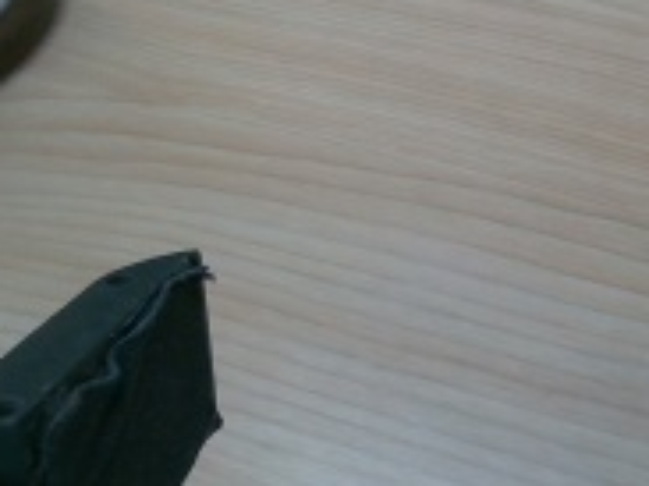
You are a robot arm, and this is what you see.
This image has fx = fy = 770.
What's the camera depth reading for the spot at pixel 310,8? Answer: 10.2 in
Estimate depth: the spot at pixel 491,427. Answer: 6.0 in
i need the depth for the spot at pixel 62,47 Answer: 10.8 in
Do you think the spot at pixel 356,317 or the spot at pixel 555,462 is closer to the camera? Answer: the spot at pixel 555,462
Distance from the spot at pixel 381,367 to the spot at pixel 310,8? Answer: 5.5 in
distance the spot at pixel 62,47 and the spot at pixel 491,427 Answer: 7.8 in
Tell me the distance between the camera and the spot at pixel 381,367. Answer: 6.6 in
